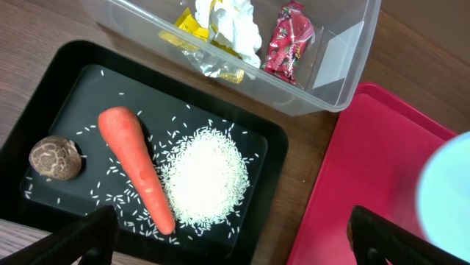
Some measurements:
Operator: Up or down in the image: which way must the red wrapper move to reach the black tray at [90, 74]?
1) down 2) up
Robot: 1
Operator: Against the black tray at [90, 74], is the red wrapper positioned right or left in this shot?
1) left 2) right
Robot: 2
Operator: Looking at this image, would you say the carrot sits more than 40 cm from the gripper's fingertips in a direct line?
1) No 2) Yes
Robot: 1
